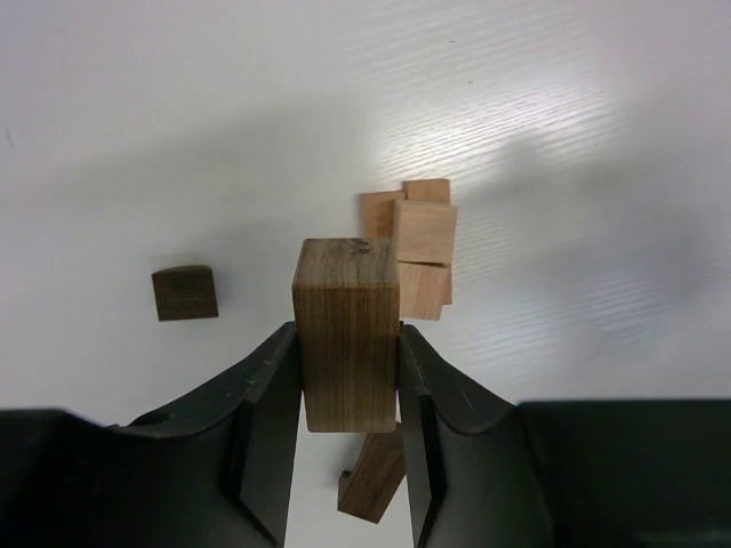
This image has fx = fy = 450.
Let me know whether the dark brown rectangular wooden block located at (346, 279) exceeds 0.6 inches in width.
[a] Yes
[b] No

a

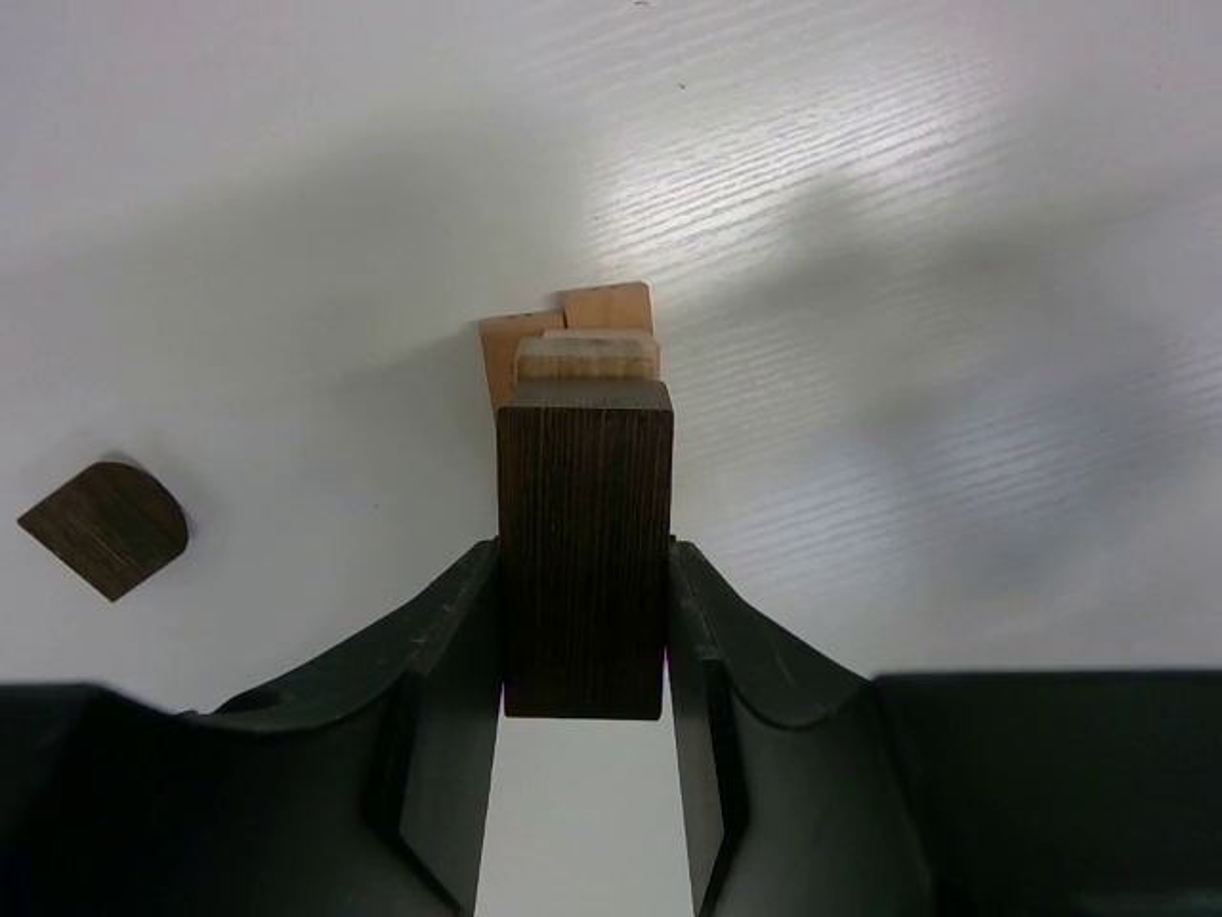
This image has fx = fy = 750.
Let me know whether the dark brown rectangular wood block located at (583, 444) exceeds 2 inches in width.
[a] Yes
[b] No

b

